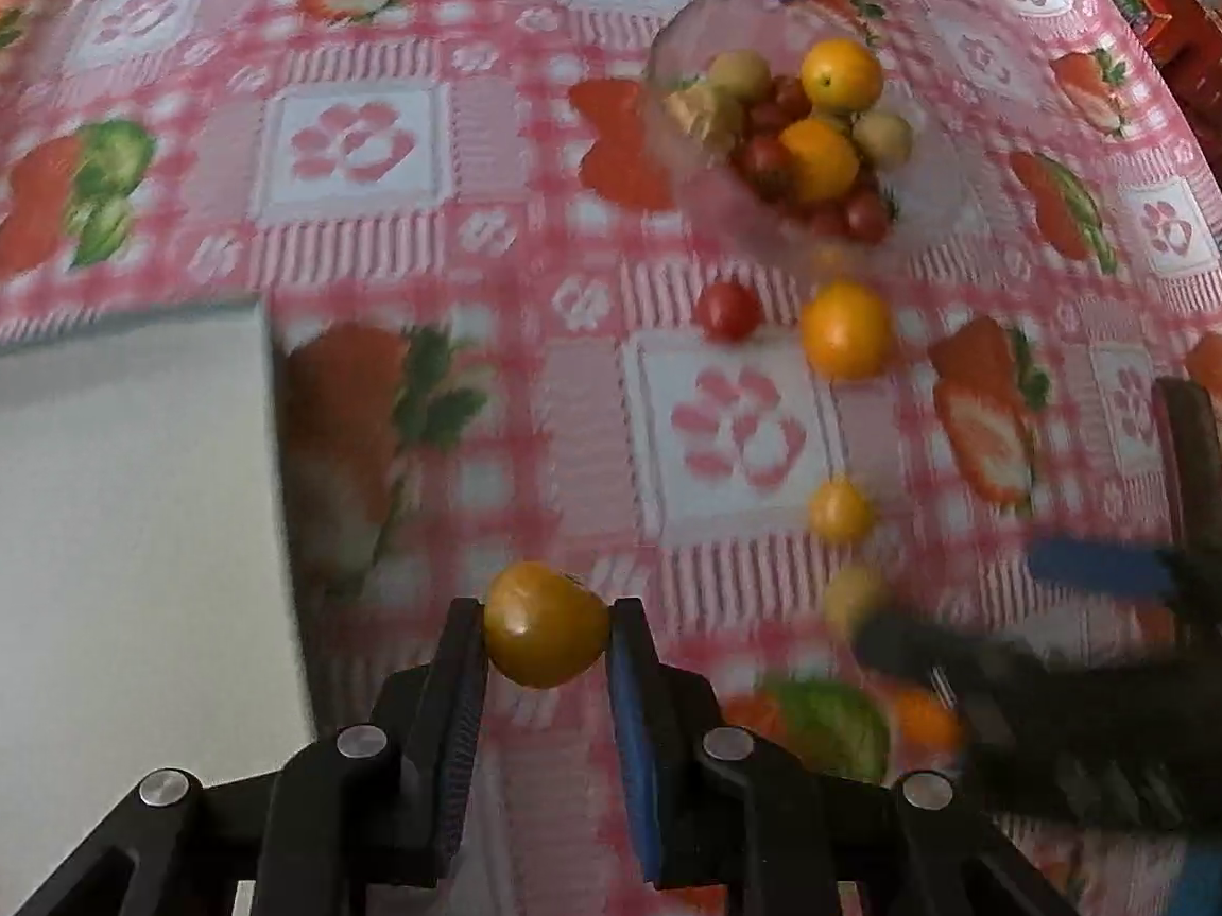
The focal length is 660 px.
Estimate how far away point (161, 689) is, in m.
0.169
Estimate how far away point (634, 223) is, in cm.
23.6
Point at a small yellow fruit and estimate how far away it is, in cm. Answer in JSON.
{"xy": [547, 624], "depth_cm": 11.5}
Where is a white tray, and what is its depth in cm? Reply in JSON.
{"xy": [42, 532], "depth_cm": 17.4}
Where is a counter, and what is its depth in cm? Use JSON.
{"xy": [372, 139], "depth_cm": 23.3}
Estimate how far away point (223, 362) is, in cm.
19.7
